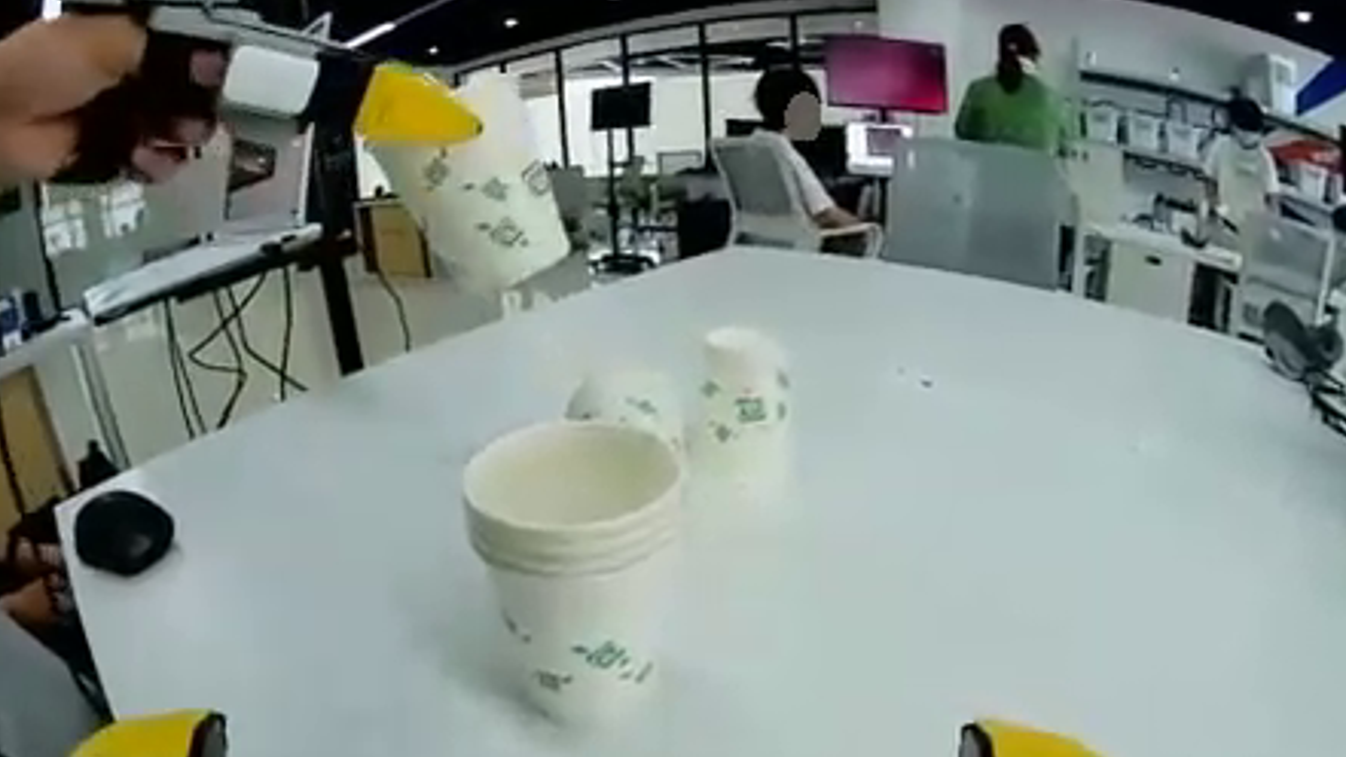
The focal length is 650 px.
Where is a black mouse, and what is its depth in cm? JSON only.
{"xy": [126, 532], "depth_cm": 34.2}
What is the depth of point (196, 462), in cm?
48.8
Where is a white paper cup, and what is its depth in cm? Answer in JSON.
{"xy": [743, 444], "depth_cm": 38.2}
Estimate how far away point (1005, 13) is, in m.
3.285
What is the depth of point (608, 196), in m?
4.927
